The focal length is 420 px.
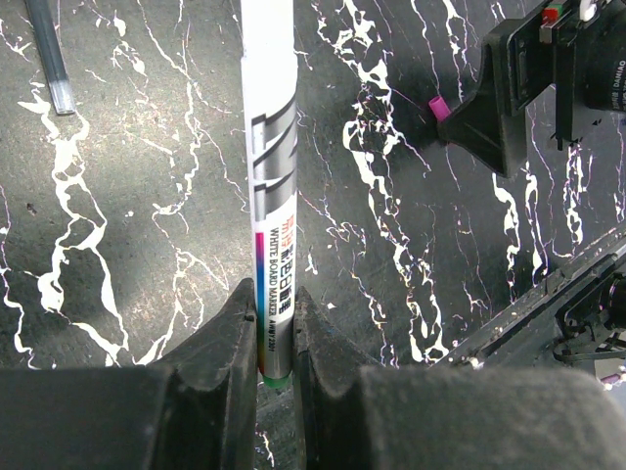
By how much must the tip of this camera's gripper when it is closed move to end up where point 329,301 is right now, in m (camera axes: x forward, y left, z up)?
(0.156, -0.025, -0.028)

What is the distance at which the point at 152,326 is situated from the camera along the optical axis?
0.238 m

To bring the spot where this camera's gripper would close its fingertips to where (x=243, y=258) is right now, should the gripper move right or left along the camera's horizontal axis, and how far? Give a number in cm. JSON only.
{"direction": "left", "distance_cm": 3.1}

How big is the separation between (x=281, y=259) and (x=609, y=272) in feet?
1.770

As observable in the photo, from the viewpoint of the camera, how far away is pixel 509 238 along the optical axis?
16.29 inches

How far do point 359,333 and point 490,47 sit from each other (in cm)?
20.5

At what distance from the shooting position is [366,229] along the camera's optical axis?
1.050 ft

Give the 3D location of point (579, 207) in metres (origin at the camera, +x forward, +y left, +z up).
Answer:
(0.479, -0.289, 0.030)

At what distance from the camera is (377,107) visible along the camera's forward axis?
320 mm

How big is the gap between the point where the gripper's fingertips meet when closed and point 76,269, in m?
0.131

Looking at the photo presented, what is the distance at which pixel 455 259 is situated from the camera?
0.374 m

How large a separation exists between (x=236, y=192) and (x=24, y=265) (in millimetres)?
122

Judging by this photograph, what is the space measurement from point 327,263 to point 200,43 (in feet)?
0.538

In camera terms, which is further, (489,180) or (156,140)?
(489,180)

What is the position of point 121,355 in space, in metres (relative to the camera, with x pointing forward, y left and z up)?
(0.230, 0.108, -0.068)

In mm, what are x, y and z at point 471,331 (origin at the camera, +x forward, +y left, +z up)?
(393, -143, -87)

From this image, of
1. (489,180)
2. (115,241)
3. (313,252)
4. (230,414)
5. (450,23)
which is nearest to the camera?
(230,414)

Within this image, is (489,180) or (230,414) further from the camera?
(489,180)

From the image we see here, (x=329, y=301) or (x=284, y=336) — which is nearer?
(x=284, y=336)

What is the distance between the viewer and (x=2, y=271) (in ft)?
0.647

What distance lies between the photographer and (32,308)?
0.673ft

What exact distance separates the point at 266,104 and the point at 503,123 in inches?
9.36

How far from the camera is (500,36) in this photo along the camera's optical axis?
0.233m

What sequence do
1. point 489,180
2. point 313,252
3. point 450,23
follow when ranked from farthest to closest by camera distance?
1. point 489,180
2. point 450,23
3. point 313,252

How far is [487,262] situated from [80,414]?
409mm

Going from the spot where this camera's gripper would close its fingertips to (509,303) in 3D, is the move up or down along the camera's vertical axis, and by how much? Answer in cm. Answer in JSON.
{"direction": "down", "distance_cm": 4.6}

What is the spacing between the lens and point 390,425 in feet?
0.104
